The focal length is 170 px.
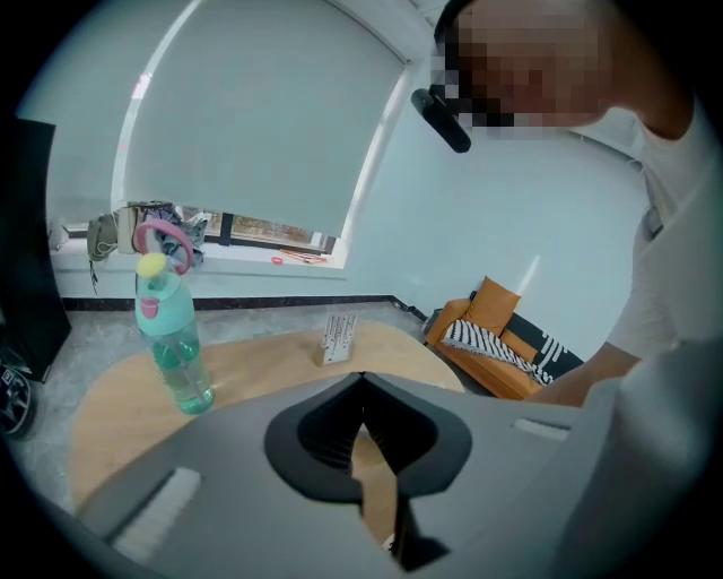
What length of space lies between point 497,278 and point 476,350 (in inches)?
33.70

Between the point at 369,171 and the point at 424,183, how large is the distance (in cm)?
66.8

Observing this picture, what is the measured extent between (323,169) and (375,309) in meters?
1.45

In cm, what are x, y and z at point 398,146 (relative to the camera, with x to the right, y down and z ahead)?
(31.5, -119.8, 117.3)

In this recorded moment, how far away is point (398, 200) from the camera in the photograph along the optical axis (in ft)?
4.82

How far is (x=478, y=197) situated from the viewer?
151.3 cm

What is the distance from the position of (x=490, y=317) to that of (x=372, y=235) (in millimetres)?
1323

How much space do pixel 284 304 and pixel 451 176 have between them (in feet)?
7.53

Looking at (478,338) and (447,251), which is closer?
(478,338)

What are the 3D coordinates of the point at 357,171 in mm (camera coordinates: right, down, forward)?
(-27, -987, 1269)

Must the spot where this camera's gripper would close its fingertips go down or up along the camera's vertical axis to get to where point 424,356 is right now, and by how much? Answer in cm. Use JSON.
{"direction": "down", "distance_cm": 20.1}

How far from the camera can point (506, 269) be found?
137.4 centimetres

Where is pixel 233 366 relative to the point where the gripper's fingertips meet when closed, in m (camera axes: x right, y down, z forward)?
(-0.290, 0.121, 0.197)

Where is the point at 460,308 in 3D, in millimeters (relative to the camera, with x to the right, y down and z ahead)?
(829, 163, 1298)

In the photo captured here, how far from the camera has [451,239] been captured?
176.7cm

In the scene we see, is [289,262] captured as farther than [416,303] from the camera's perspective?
No

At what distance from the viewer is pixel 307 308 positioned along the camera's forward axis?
1441 millimetres

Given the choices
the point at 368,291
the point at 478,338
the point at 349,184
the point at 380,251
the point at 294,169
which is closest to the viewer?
the point at 294,169

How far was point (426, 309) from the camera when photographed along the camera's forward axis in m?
2.00

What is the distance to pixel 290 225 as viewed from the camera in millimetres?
1199

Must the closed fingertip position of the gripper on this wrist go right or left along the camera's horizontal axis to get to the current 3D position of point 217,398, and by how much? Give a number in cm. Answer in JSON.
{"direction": "left", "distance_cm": 28.0}

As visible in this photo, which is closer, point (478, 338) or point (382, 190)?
point (478, 338)

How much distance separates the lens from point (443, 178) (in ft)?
5.53

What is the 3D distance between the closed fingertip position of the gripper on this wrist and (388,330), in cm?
59.4

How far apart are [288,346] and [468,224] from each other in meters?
2.01

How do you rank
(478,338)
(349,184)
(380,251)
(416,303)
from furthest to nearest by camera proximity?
(416,303) > (380,251) > (349,184) > (478,338)

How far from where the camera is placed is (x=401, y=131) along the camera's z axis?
1107 millimetres
